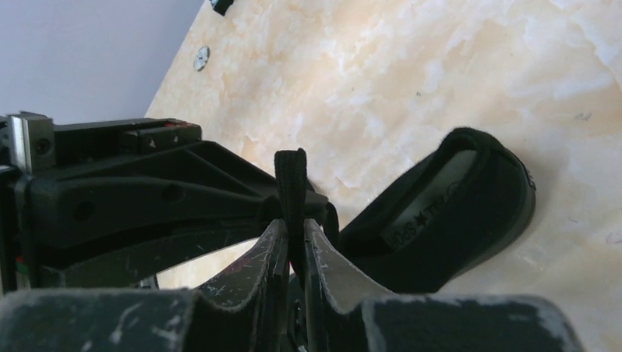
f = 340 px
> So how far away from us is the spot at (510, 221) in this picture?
Approximately 16.8 centimeters.
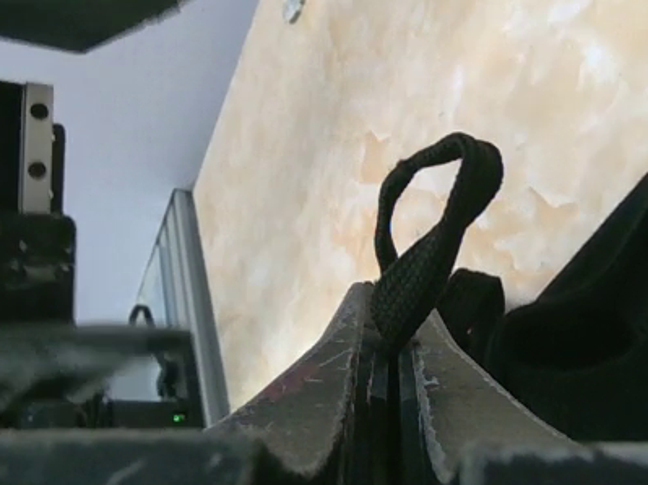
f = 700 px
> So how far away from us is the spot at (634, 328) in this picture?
Approximately 15.6 centimeters.
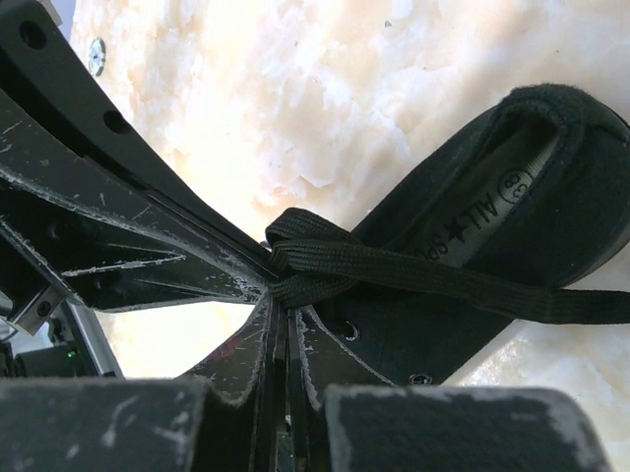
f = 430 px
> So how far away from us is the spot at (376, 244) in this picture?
Approximately 16.7 centimeters.
